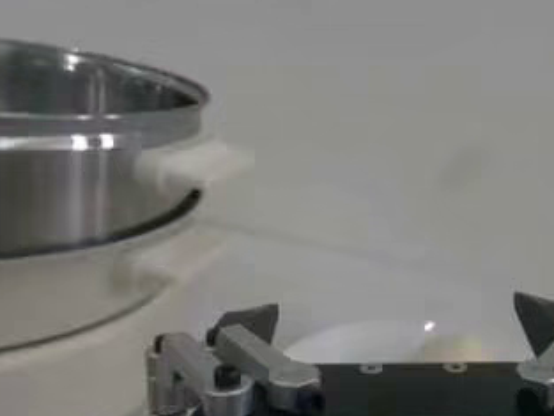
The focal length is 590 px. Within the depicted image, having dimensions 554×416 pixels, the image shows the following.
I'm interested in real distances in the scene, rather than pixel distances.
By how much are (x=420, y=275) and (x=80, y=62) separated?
441 millimetres

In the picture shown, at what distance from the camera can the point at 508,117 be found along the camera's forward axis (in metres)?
0.644

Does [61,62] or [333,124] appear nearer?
[61,62]

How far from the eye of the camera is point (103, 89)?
0.507 m

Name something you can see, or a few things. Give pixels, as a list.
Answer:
- plate (377, 344)

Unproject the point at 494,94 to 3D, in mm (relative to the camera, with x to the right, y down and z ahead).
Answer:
(251, -130, 642)

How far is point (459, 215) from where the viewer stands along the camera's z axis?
684 mm

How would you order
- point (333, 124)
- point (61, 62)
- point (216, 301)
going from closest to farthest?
point (61, 62), point (216, 301), point (333, 124)

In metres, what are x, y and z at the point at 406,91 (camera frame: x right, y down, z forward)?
(0.150, -0.136, 0.663)

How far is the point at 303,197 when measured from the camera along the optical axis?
71.6 centimetres

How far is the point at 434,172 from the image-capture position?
67.8 centimetres

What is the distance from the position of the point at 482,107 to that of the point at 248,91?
276mm

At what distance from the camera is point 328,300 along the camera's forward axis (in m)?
0.683

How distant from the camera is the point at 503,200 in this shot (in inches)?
26.35

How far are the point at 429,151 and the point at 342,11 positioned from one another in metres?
0.191

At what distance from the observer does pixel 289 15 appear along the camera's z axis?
67.8 centimetres

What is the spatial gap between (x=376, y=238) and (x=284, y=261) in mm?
116

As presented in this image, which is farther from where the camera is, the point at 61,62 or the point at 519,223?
the point at 519,223
